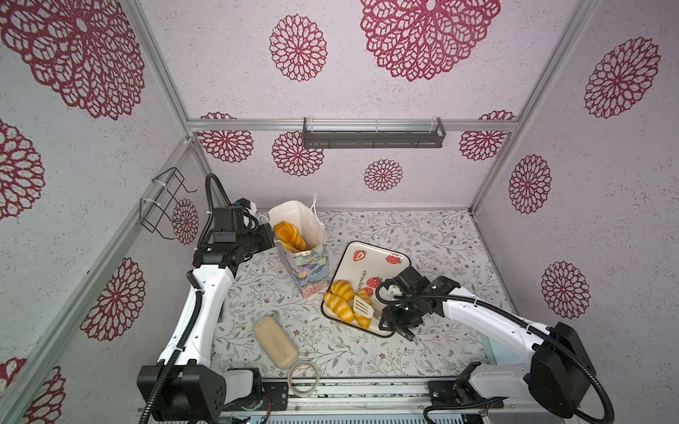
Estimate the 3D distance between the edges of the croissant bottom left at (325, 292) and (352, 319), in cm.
13.0
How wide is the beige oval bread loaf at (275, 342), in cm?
8.6
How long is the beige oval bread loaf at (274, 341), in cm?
18.5
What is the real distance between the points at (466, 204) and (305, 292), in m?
0.89
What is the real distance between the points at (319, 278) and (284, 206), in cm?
27.9
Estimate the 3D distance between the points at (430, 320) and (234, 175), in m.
0.96
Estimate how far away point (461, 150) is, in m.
1.05
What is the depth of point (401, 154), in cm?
106.8
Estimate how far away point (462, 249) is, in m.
1.10
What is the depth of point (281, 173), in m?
1.13
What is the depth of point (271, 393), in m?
0.76
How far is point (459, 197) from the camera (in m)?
1.25
